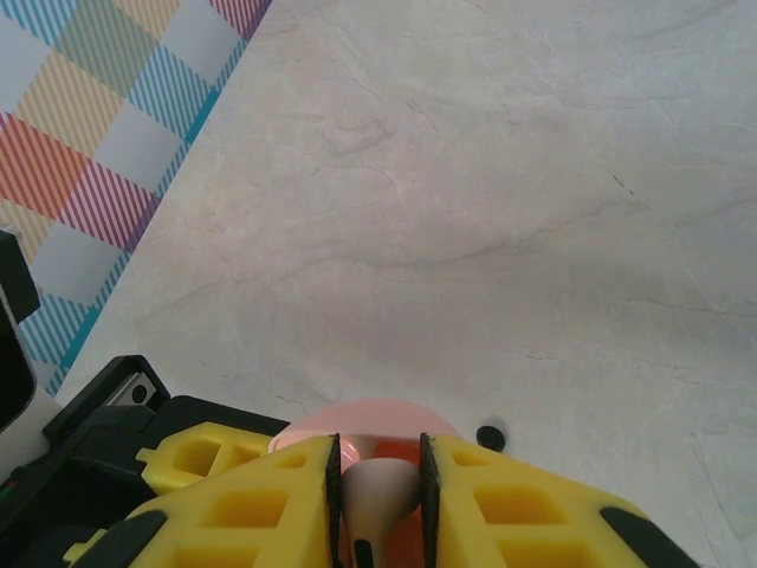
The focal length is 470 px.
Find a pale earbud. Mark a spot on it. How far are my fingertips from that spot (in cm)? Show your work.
Where the fingertips would meet: pixel (380, 461), depth ≈ 9.3 cm
Pale earbud: pixel (380, 485), depth ≈ 8.5 cm
Ahead = object depth − fingertip depth = 8.5 − 9.3 = -0.8 cm
Right of the fingertips ≈ 0.0 cm
Down from the fingertips ≈ 0.1 cm
Total distance = √(ahead² + right² + down²) = √((-0.8)² + 0.0² + 0.1²) = 0.8 cm
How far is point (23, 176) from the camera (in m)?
0.531
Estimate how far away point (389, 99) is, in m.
0.415
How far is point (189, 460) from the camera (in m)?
0.118
